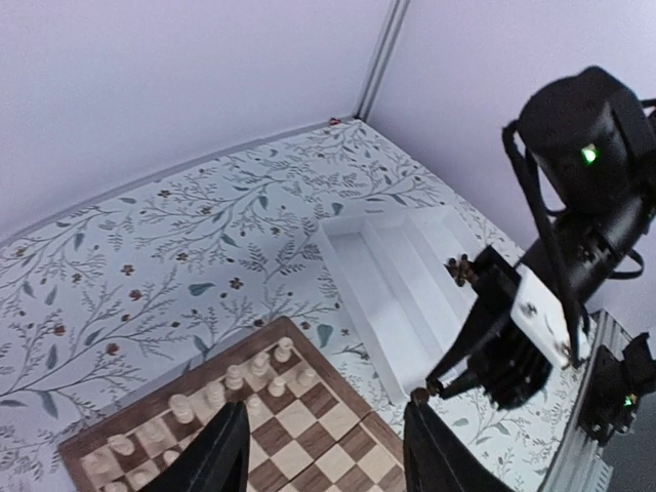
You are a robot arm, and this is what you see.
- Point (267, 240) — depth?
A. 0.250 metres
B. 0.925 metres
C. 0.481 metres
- C.
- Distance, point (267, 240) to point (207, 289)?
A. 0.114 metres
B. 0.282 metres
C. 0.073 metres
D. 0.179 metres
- A.
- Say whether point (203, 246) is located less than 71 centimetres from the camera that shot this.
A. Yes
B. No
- A.
